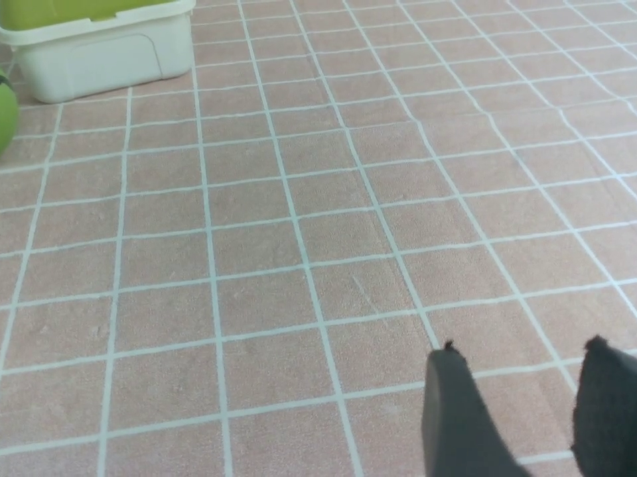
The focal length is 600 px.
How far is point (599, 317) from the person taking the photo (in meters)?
0.26

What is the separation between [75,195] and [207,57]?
182 millimetres

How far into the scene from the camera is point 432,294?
0.28 metres

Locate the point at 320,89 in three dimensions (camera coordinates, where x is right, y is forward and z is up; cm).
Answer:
(0.1, 42.3, 10.4)

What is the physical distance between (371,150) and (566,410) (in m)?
0.19

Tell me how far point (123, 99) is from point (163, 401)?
0.27m

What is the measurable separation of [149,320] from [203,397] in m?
0.05

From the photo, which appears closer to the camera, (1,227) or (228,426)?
(228,426)

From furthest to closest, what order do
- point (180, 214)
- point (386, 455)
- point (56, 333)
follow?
point (180, 214) > point (56, 333) > point (386, 455)

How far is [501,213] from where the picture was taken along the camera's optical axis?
313mm

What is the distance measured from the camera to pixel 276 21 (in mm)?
516

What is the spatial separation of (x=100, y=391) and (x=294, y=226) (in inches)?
4.99

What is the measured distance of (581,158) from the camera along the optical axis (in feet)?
1.13

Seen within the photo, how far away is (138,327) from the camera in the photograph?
10.66 inches

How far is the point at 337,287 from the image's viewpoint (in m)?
0.28

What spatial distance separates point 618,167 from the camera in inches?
13.25

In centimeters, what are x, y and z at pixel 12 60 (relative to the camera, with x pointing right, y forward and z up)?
(-24.8, 48.2, 14.5)

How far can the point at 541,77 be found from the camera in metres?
0.41

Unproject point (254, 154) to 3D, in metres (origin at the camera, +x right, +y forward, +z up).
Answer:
(-0.039, 0.370, 0.052)

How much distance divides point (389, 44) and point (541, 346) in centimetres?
29.2

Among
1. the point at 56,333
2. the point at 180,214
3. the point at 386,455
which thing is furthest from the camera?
the point at 180,214

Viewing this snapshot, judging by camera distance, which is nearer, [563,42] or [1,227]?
[1,227]
